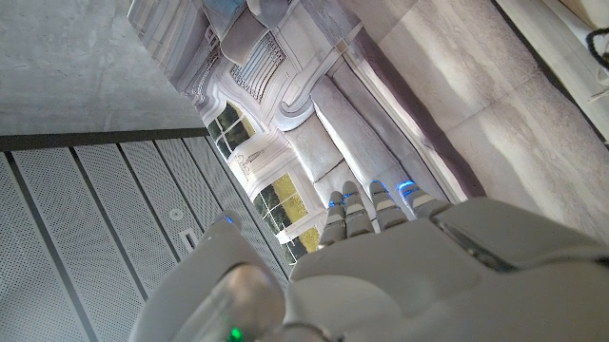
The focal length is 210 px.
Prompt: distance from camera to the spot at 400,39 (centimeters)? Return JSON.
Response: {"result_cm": 44.1}

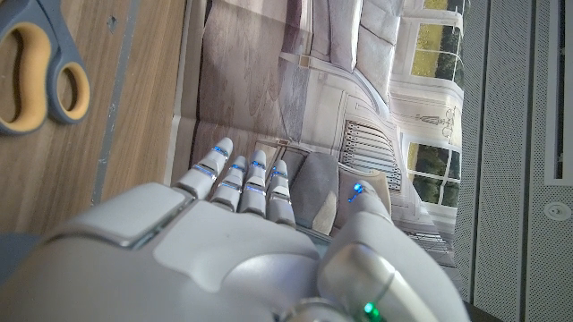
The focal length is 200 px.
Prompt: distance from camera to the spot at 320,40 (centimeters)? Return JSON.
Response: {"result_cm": 47.4}

